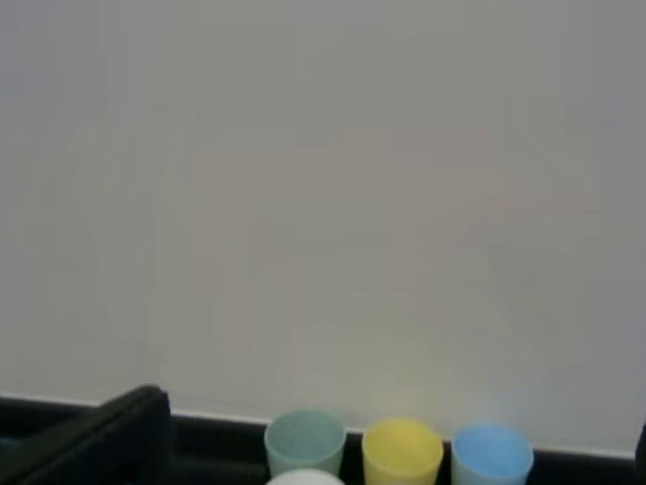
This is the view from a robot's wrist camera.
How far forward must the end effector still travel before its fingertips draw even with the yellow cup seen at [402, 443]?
Depth-wise, along the approach, the yellow cup seen at [402, 443] lies in front of the fingers by 28.3cm.
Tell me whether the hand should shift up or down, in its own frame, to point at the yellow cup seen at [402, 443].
In the end effector's frame, the vertical direction toward the yellow cup seen at [402, 443] is down.
